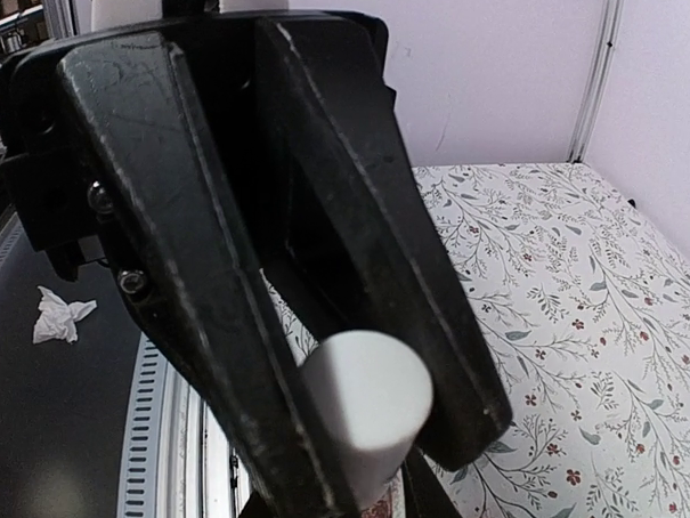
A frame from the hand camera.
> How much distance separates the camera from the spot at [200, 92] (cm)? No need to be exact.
7 centimeters
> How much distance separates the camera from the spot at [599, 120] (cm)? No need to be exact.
70 centimeters
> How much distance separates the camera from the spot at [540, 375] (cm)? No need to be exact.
37 centimeters
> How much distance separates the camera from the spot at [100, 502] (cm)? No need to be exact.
26 centimeters
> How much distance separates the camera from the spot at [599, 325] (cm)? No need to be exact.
41 centimeters
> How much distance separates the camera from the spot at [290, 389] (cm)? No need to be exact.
4 centimeters
